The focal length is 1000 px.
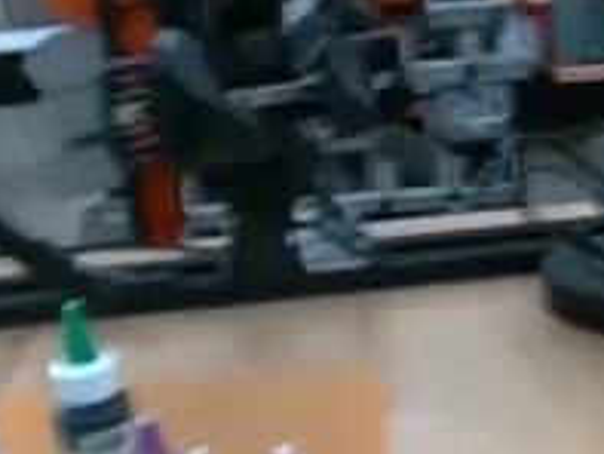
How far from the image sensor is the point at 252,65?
588mm

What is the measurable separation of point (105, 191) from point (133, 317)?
2.35 meters

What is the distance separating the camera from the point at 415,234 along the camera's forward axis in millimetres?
817

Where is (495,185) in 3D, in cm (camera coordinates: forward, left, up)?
(244.5, -48.1, 9.8)

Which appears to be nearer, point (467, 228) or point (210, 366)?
point (210, 366)

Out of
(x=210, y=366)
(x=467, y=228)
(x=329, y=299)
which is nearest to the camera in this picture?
(x=210, y=366)

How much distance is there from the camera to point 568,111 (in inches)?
98.62

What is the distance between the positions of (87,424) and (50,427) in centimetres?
5.4

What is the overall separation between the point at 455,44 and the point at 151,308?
1.70 metres

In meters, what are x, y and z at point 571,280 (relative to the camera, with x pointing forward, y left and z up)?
(0.656, -0.183, -0.037)

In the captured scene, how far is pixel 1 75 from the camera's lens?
424.3cm

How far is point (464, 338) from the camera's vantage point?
65.3 centimetres

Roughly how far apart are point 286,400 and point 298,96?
20.6 cm

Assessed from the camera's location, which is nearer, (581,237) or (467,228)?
(581,237)

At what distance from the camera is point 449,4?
2.28 metres

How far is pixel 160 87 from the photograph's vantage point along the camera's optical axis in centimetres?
55.2

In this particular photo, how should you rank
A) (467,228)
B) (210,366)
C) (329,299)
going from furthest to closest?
1. (467,228)
2. (329,299)
3. (210,366)

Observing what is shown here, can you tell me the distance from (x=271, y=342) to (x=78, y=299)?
16.4cm

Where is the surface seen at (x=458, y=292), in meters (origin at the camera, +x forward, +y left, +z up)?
(0.738, -0.119, -0.050)

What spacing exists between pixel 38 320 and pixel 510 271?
362 mm

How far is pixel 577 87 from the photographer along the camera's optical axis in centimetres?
248.1

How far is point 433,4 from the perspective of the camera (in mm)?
2291
